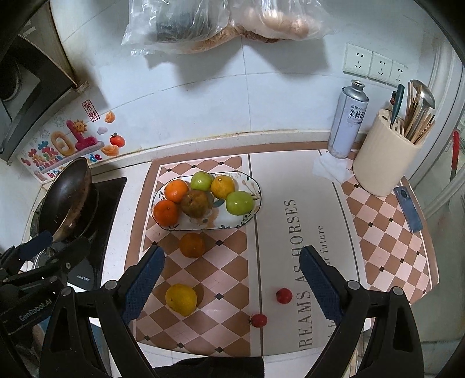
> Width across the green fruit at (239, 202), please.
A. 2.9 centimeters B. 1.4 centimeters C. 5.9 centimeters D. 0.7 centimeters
C. 5.9 centimeters
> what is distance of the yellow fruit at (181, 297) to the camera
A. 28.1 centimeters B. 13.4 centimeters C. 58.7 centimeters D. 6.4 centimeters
A. 28.1 centimeters
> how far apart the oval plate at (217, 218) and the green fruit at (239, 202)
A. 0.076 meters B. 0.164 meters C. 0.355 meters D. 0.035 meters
A. 0.076 meters
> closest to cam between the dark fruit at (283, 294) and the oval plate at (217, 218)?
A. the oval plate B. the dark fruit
B. the dark fruit
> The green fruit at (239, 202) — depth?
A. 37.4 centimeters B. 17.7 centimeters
A. 37.4 centimeters
